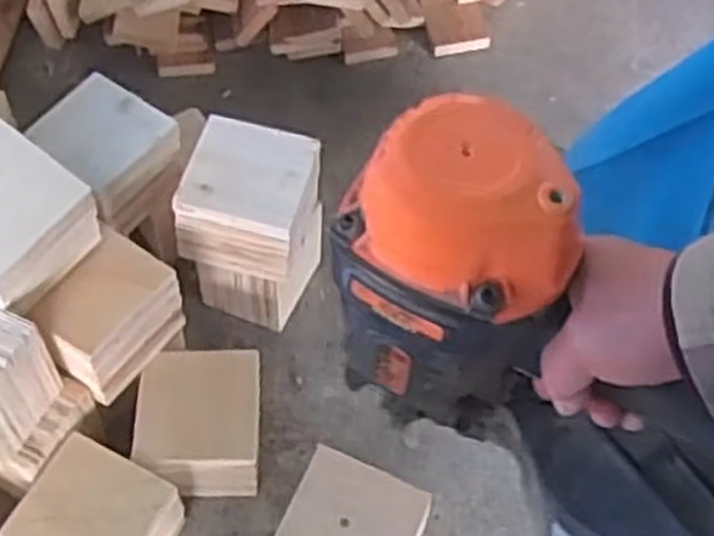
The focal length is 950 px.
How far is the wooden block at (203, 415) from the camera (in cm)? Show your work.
Opposite edges: (196, 350), (196, 498)
Actual size ~ 12.0 cm
Apparent size = 498 - 350 = 148 px
Depth = focal length * actual size / apparent size = 950 * 12.0 / 148 = 77.0 cm
